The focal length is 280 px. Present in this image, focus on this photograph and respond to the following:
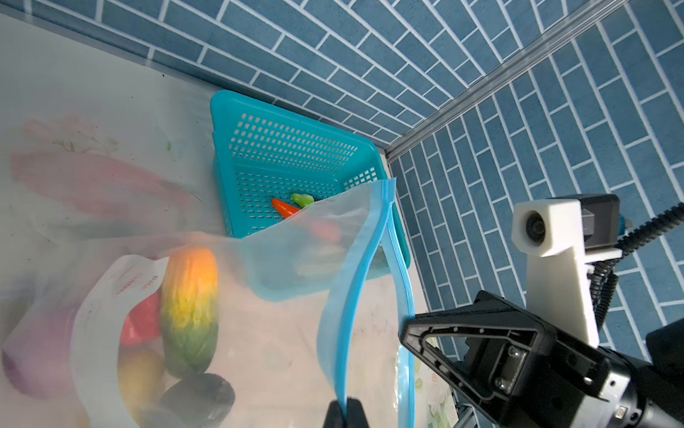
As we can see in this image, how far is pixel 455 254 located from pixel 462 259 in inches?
0.88

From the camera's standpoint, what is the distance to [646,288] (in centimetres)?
52.3

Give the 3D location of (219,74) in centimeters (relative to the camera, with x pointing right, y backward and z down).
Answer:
(-21.6, -52.3, -22.5)

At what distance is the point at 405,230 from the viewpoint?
0.89 m

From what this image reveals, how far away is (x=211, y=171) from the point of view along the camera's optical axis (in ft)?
1.46

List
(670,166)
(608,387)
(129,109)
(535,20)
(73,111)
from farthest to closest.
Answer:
(535,20) > (670,166) > (129,109) > (73,111) > (608,387)

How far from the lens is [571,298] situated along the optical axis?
0.16 m

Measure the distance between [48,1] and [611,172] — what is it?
0.94 meters

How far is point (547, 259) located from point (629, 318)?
0.59 m

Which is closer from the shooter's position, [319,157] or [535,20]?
[319,157]

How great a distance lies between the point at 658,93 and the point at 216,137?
0.78m

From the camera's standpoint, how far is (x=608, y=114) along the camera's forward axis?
1.926 feet

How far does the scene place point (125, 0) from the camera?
39.2 centimetres

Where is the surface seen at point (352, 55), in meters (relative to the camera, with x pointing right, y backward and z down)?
(0.019, -0.561, -0.273)

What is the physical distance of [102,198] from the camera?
33.6 centimetres

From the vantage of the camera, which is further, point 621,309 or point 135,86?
point 621,309

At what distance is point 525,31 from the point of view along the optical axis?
2.076 ft

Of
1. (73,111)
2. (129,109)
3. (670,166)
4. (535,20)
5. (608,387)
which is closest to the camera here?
(608,387)

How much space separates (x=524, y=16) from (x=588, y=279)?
62.4cm

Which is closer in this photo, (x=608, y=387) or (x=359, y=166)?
(x=608, y=387)

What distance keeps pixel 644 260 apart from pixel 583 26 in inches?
18.09

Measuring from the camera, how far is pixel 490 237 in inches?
28.33

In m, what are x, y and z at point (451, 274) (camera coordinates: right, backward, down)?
(0.313, -0.781, 0.167)
